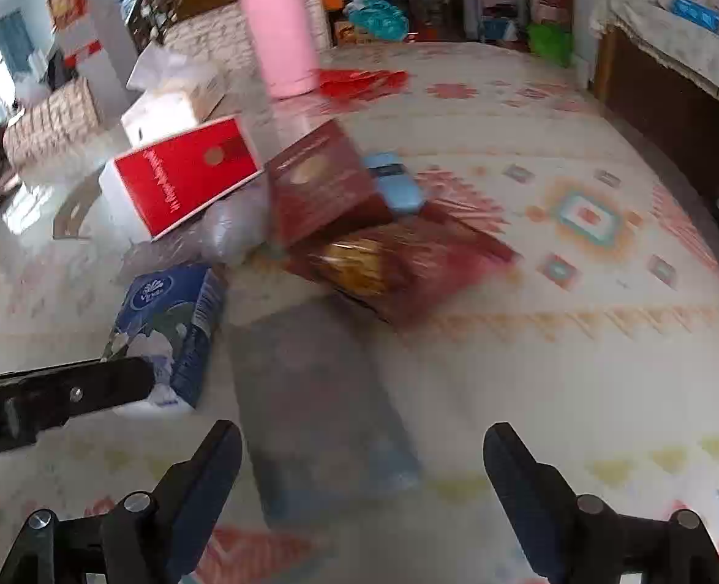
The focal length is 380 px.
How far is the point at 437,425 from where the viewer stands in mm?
135

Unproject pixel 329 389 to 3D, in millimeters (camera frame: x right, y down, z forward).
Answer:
(-13, 40, 151)

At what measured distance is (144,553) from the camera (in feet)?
0.163

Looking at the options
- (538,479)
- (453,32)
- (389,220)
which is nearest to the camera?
(538,479)

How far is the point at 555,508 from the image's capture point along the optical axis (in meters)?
0.064

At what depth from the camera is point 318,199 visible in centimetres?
18.3

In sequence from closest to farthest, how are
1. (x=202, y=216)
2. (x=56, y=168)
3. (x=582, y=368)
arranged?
1. (x=582, y=368)
2. (x=202, y=216)
3. (x=56, y=168)

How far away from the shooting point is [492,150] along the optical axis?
253mm

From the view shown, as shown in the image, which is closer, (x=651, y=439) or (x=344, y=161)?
(x=651, y=439)

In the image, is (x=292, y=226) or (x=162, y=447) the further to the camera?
(x=292, y=226)

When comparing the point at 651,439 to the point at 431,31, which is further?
the point at 431,31

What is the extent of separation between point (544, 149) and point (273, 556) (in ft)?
0.996

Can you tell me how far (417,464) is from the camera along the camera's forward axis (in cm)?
12.6

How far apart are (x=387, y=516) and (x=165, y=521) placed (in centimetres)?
8.1

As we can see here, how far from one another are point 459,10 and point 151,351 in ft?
14.313

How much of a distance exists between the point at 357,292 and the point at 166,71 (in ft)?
1.372

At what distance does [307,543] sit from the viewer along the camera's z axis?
11.1cm

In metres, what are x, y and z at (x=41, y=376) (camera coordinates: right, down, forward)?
(-0.104, 0.025, 0.088)

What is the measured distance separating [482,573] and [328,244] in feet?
0.470

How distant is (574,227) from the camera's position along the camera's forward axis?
192 millimetres

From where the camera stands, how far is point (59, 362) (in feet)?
0.608

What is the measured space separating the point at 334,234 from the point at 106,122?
719 millimetres

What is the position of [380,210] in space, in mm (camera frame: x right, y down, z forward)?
(10, -38, 171)
